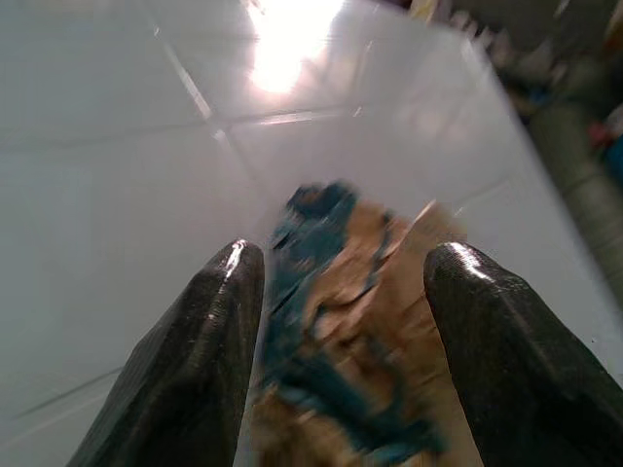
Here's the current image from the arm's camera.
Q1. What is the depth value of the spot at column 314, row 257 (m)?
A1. roughly 0.144 m

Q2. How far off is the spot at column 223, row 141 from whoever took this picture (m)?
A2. roughly 0.203 m

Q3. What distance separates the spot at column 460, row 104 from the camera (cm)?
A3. roughly 37.0 cm

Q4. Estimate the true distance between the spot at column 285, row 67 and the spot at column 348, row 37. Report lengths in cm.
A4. roughly 14.8 cm

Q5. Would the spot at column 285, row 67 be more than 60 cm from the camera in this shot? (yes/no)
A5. no

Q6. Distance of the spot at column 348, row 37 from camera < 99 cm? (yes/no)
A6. yes

